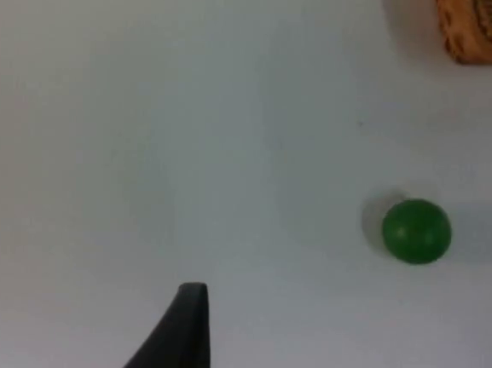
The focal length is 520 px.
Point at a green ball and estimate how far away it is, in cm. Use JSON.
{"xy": [417, 232], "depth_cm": 32.9}
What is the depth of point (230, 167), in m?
0.37
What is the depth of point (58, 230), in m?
0.34
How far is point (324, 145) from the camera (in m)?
0.38
